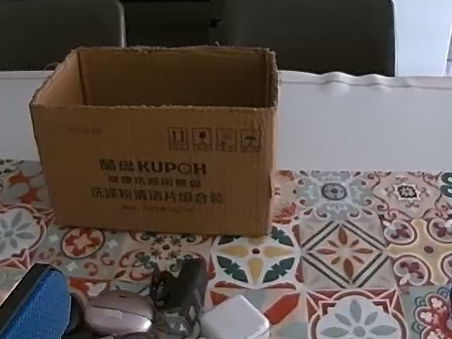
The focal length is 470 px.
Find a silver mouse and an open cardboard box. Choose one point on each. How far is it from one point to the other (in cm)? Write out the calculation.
Silver mouse: at (118, 311), depth ≈ 35.5 cm
Open cardboard box: at (159, 159), depth ≈ 41.8 cm
Offset in the image plane ≈ 12.4 cm
Depth offset = 41.8 − 35.5 = 6.3 cm
Total distance = √(offset in the image plane² + depth offset²) = √(12.4² + 6.3²) = 13.9 cm
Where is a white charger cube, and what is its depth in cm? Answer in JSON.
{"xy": [237, 327], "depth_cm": 34.7}
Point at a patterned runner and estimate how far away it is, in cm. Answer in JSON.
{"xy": [404, 271], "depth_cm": 43.5}
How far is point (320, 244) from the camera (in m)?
0.468
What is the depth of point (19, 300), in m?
0.087
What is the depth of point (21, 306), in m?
0.086
